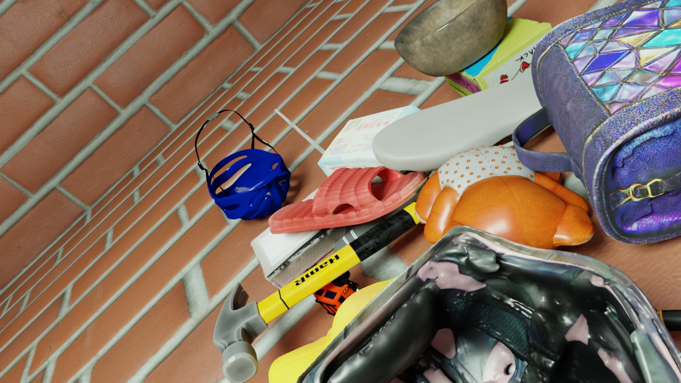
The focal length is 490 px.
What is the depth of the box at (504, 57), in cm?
73.1
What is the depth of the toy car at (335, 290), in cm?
61.7
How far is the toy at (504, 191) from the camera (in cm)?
48.6
